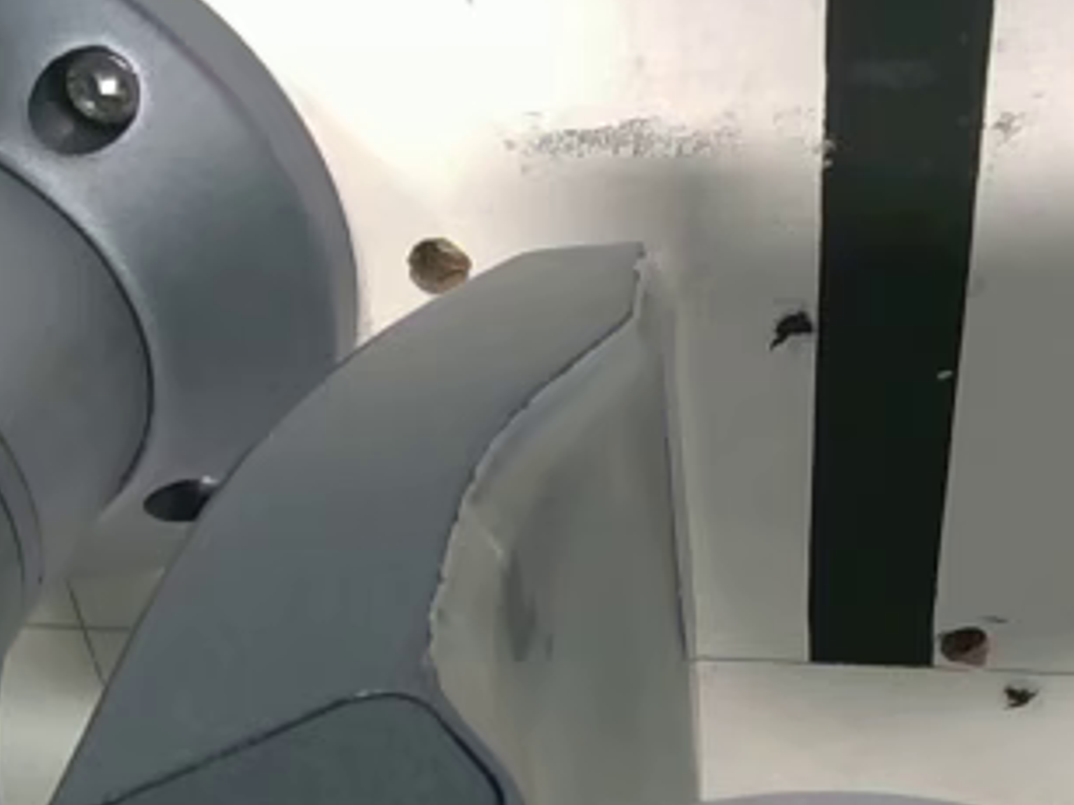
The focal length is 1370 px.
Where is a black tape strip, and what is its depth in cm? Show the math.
Position in the image: (918, 138)
Opposite edges: (823, 144), (980, 149)
Size in the image = √((980 − 823)² + (149 − 144)²) = 157 px
Real size ≈ 2.0 cm
Distance = focal length × real size ÷ size in the image = 1370 × 2.0 ÷ 157 = 17.5 cm
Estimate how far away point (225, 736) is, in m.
0.07
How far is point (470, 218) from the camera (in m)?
0.19
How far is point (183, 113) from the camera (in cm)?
16.9
